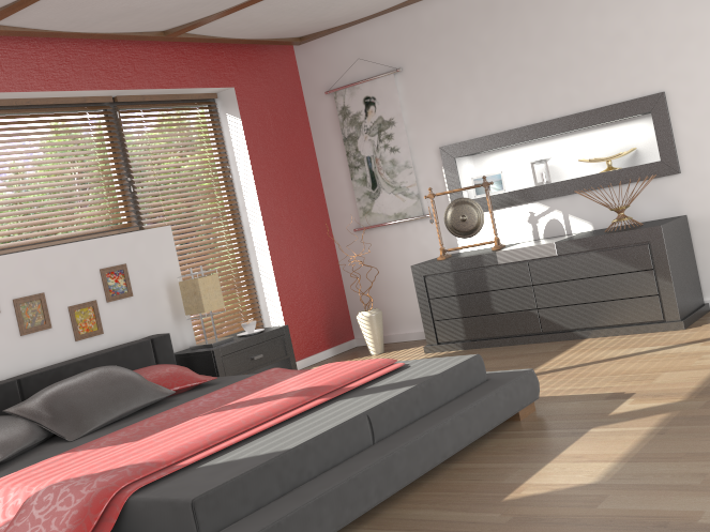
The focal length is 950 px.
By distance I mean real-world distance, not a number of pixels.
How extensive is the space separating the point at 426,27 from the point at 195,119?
1763mm

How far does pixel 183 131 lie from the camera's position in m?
6.65

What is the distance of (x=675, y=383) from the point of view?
429 centimetres

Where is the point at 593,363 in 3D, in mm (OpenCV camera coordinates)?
(1253, 512, 5072)

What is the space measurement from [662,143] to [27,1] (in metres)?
3.80

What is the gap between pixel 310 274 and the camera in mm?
7195

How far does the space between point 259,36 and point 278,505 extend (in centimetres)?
425

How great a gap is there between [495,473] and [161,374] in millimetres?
2051

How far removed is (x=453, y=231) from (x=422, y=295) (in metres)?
0.48

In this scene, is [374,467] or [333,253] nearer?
[374,467]

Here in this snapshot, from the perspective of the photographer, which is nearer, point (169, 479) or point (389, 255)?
point (169, 479)

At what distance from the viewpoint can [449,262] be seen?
20.7ft

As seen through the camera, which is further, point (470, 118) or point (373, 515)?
point (470, 118)

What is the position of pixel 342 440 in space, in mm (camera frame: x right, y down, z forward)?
(-46, 615, 3358)

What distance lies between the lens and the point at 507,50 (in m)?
6.43

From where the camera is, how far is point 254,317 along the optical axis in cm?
687

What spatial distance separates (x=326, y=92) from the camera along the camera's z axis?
7.27 metres

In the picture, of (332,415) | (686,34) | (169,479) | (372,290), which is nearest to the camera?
(169,479)

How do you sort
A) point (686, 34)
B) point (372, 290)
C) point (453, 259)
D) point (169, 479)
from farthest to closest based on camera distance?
point (372, 290) > point (453, 259) > point (686, 34) > point (169, 479)

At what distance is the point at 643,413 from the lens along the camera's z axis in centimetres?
390

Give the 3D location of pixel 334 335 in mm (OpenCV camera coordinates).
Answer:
(-159, 537, 7338)

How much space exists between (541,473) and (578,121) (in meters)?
3.37

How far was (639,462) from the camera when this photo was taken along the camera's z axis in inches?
130
